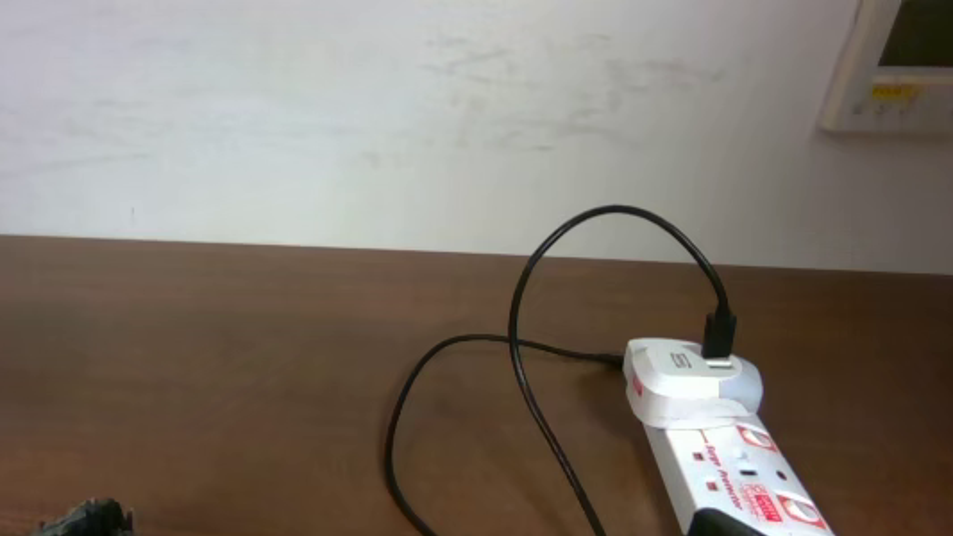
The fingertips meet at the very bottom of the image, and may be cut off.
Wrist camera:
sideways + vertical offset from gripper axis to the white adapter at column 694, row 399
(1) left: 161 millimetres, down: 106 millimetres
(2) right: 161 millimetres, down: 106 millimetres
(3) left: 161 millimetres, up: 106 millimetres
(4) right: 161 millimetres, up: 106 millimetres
2
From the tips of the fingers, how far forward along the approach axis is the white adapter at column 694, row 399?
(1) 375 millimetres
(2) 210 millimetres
2
